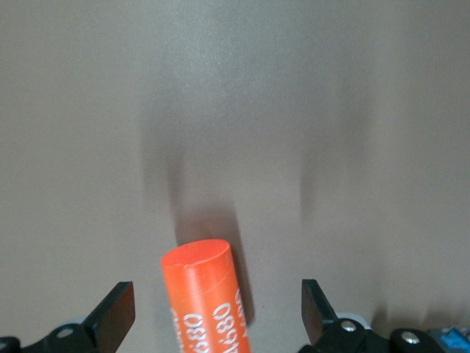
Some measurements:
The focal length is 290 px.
camera depth of the orange cylinder (cm):
16.9
pre-approach TCP alignment for the orange cylinder (cm; use signs: + is left and down):
1.2, -0.4
